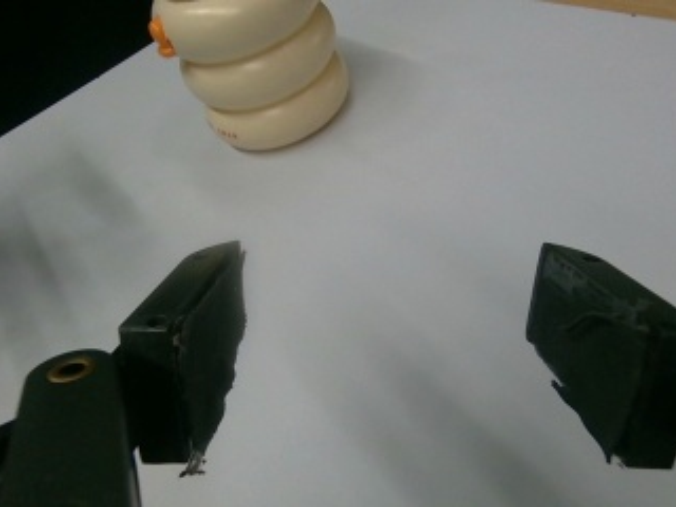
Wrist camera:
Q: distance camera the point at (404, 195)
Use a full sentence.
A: The camera sees the point at (404, 195) at a depth of 25.3cm.
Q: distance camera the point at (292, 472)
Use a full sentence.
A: The camera sees the point at (292, 472) at a depth of 18.1cm.
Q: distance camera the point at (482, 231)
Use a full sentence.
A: The camera sees the point at (482, 231) at a depth of 22.5cm.
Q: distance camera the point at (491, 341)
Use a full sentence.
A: The camera sees the point at (491, 341) at a depth of 19.1cm.
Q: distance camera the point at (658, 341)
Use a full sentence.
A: The camera sees the point at (658, 341) at a depth of 6.7cm.
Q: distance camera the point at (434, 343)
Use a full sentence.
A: The camera sees the point at (434, 343) at a depth of 19.7cm.
